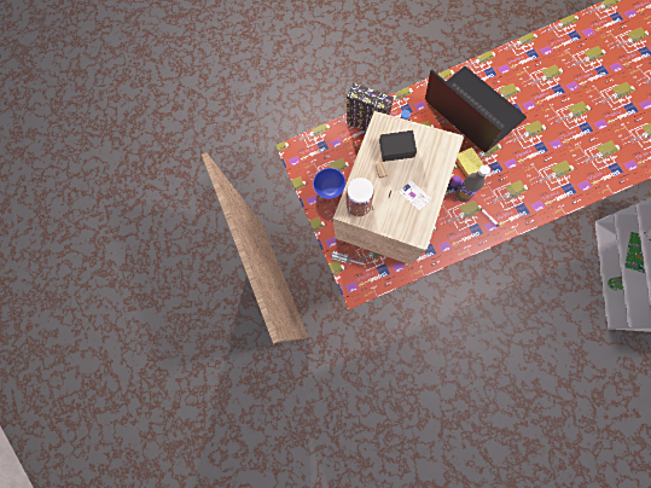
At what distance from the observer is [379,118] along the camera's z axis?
1.274 meters

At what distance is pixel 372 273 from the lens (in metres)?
1.430

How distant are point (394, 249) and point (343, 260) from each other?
207 millimetres

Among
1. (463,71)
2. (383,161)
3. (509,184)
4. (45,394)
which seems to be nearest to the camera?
(383,161)

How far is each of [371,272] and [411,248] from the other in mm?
258

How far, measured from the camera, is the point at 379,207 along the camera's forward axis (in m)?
1.207

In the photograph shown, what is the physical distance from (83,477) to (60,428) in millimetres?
309

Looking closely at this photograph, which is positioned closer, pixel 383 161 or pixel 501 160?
pixel 383 161

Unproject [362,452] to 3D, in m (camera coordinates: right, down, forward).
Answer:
(0.197, 1.100, 2.093)

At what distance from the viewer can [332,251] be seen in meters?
1.433

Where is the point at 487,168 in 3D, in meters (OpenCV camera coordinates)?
(0.513, -0.241, 1.252)

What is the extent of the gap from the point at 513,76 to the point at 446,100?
363 millimetres

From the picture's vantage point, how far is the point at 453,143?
124.0cm

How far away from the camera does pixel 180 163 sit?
99.50 inches

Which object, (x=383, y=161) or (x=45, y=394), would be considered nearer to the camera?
(x=383, y=161)

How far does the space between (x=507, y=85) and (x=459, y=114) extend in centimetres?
31.0

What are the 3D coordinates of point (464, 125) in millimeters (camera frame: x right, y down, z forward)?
(519, -447, 1468)

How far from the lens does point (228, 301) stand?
2.306m

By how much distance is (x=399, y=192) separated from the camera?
121.4cm

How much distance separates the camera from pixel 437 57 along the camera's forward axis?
259.2 centimetres

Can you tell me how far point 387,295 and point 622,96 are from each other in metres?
1.374

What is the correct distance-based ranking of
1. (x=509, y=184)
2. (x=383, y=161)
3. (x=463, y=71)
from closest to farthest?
(x=383, y=161) < (x=509, y=184) < (x=463, y=71)
